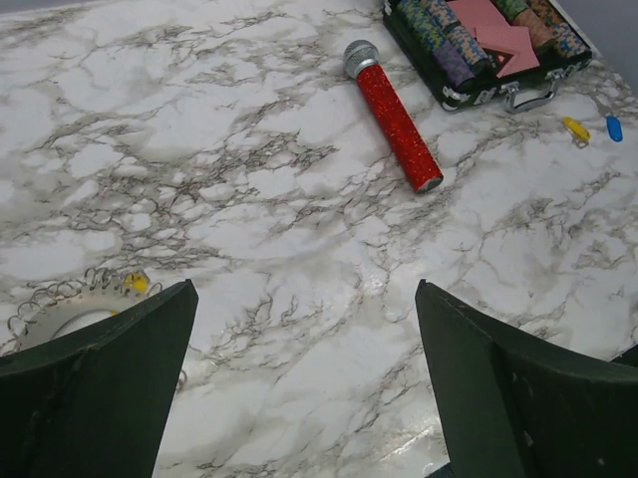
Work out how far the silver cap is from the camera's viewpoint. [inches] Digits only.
20.8

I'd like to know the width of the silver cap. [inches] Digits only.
1.9

